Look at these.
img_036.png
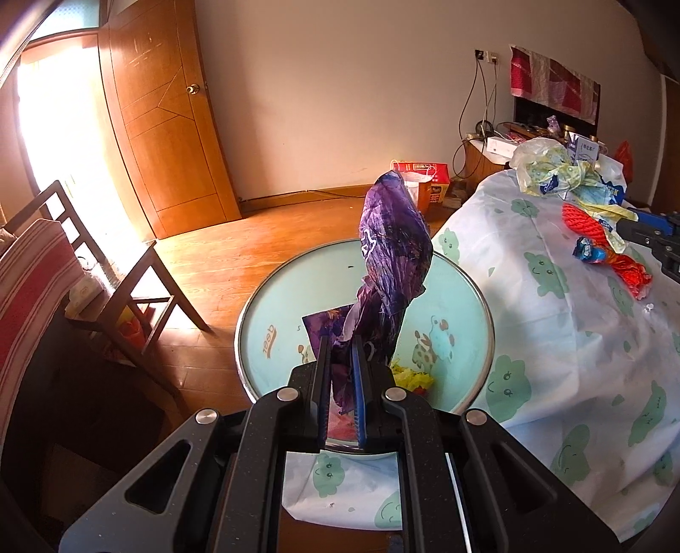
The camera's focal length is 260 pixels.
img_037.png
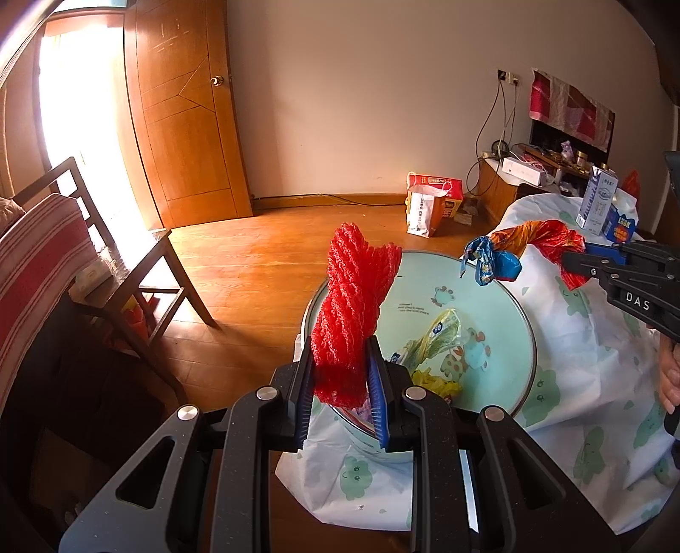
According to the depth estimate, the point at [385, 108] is 4.4 feet from the camera.
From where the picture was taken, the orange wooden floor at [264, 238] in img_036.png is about 4.9 feet away.
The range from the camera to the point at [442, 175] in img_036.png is 4.6 feet.
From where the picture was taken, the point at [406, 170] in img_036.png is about 4.8 feet away.
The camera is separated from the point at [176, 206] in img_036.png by 5.2 feet.
